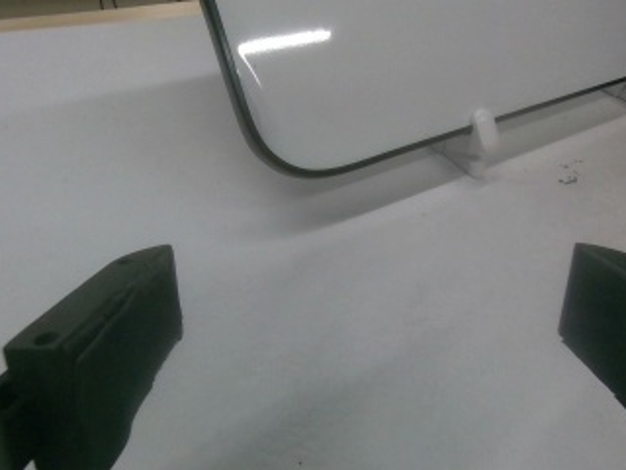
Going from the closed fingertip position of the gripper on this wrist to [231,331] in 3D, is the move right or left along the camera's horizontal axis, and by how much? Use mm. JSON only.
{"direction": "left", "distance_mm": 45}

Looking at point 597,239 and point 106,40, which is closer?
point 597,239

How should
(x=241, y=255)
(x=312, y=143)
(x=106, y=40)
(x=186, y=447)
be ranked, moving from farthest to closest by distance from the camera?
1. (x=106, y=40)
2. (x=241, y=255)
3. (x=312, y=143)
4. (x=186, y=447)

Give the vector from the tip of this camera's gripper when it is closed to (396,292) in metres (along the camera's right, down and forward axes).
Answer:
(0.022, 0.017, 0.069)

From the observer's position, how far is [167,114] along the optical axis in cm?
26.2

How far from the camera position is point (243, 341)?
6.47 inches

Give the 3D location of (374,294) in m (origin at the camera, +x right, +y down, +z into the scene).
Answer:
(0.026, 0.026, 0.181)

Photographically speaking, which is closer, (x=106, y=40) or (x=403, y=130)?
(x=403, y=130)

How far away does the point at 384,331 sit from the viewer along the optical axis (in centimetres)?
16.9

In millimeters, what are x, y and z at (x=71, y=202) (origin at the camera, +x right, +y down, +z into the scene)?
(-117, -16, 209)

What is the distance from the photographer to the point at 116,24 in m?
0.337

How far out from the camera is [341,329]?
0.169m

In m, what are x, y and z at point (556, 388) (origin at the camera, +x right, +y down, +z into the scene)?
(0.092, 0.058, 0.156)

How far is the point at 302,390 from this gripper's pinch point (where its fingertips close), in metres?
0.065

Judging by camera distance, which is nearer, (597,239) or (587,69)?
(597,239)

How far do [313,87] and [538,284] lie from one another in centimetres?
13.2

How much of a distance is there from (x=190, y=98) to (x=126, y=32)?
11.1 centimetres

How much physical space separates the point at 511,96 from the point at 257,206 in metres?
0.150

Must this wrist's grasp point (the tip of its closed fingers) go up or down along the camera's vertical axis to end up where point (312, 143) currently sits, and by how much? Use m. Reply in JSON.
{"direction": "up", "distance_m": 0.044}

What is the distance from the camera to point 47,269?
0.183 metres

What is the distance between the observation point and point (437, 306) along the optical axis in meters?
0.178

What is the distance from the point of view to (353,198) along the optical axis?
219mm

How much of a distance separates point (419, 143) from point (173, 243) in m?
0.123

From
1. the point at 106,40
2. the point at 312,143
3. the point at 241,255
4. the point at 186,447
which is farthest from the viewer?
the point at 106,40

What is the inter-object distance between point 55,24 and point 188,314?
29.8 cm

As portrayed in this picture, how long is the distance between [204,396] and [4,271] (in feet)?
0.344

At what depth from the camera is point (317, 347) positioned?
0.164 metres
